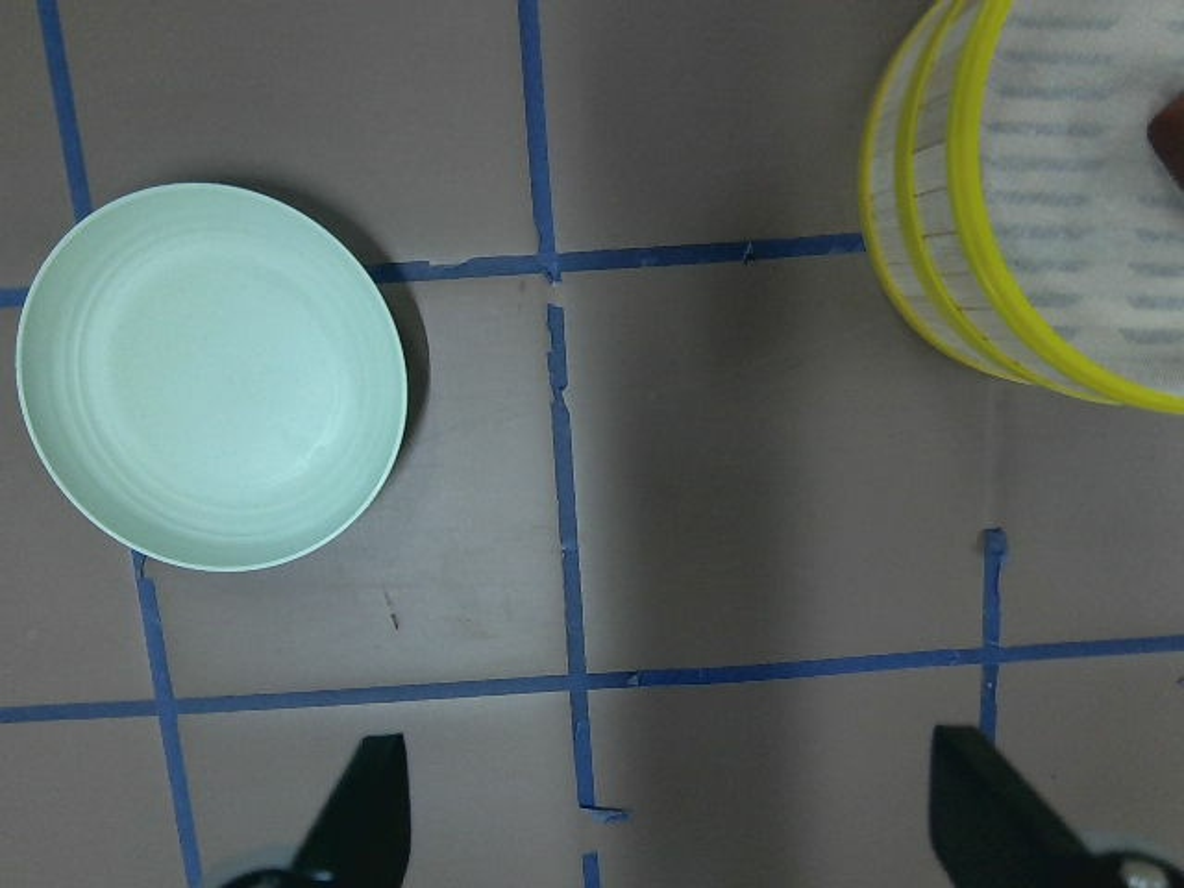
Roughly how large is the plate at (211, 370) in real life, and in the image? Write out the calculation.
Real size ≈ 19.8 cm
Edge pixels: (17, 376), (406, 376)
Apparent size = 406 − 17 = 389 px
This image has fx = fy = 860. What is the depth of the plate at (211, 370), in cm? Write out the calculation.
Distance from the camera = focal length × real size / apparent size = 860 × 19.8 / 389 = 43.8 cm
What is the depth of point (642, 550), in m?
0.489
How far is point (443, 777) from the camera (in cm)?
51.5
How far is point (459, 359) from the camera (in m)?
0.467
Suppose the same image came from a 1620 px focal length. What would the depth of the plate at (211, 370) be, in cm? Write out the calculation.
Distance from the camera = focal length × real size / apparent size = 1620 × 19.8 / 389 = 82.5 cm
